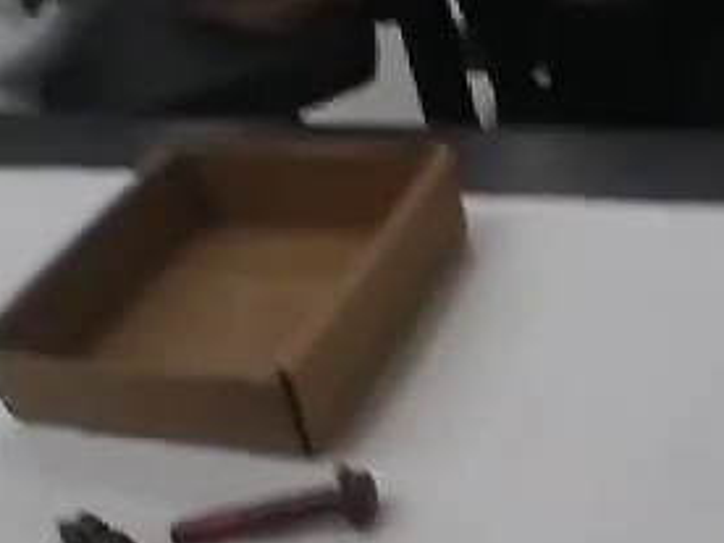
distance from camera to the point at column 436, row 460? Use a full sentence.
The point at column 436, row 460 lies at roughly 45.2 centimetres from the camera.
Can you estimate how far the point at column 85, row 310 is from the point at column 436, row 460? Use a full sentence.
The distance separating the point at column 436, row 460 and the point at column 85, row 310 is roughly 19.3 centimetres.
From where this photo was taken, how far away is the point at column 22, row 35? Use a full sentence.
Along the camera's viewing axis, the point at column 22, row 35 is 155.5 centimetres out.
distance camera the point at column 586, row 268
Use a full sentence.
The point at column 586, row 268 lies at roughly 52.7 centimetres from the camera.
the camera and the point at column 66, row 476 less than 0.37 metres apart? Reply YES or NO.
NO.
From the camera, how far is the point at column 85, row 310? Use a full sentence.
The point at column 85, row 310 is at a depth of 56.9 centimetres.
